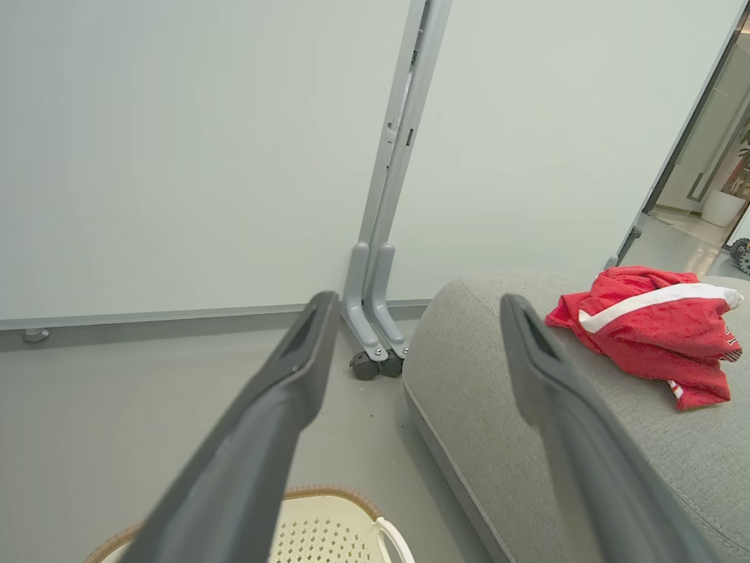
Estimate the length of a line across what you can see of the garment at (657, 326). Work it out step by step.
True span ≈ 13.4 cm
Endpoints: (629, 372), (691, 274)
Span in pixels = √((691 - 629)² + (372 - 274)²) = 116 px
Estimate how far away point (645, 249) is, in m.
3.000
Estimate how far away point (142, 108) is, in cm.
58.9
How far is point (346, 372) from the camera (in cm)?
86.2
